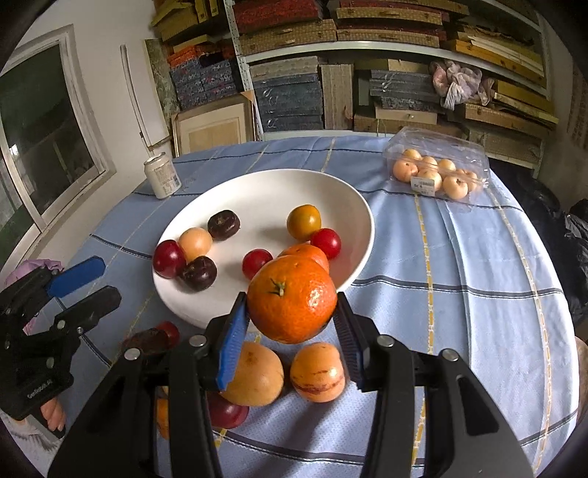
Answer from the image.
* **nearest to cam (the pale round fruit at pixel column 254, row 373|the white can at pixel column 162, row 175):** The pale round fruit
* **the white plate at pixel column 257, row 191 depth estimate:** 33.3 centimetres
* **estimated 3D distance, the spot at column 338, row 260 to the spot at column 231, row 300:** 11.2 centimetres
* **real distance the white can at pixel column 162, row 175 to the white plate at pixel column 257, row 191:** 22.9 centimetres
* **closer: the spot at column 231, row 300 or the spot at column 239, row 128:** The spot at column 231, row 300
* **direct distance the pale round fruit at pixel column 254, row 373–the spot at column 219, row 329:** 4.9 centimetres
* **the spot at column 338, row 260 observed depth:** 21.6 centimetres
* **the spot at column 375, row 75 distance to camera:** 86.0 centimetres
